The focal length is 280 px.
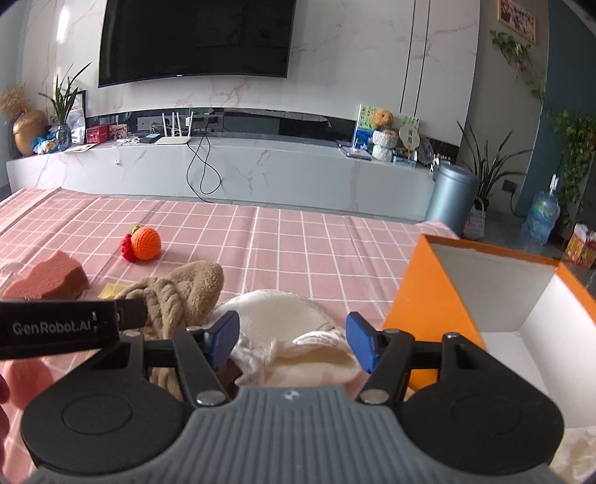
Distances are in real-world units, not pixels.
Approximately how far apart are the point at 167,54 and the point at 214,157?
0.715 m

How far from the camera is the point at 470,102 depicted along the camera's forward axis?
1.376 meters

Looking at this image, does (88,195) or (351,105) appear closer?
(88,195)

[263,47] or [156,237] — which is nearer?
[156,237]

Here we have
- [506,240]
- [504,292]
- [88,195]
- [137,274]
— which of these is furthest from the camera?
[506,240]

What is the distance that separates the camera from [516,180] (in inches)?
64.07

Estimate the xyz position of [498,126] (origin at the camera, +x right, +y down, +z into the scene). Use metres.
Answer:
(1.446, -0.882, 1.426)

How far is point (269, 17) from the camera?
1082 mm

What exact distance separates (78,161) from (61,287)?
5.559 ft

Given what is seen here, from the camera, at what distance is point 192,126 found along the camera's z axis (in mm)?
1460

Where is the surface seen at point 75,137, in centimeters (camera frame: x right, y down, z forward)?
(-155.5, -81.5, 142.1)

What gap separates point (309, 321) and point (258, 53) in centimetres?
147.5

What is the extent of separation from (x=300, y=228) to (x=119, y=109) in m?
1.773

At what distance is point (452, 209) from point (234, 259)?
1318 mm

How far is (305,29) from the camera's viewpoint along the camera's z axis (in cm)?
120.7

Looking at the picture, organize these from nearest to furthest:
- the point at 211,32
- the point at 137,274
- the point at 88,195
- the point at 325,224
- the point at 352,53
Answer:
the point at 137,274
the point at 325,224
the point at 88,195
the point at 211,32
the point at 352,53

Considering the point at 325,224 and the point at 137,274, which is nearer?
the point at 137,274

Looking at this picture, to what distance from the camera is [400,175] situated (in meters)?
1.415

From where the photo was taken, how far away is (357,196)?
1488mm

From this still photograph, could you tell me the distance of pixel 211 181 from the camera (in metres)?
1.438

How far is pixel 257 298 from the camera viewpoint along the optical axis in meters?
0.258

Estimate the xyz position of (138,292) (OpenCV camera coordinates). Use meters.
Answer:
(-0.125, 0.033, 0.200)

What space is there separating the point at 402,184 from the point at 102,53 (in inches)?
79.89
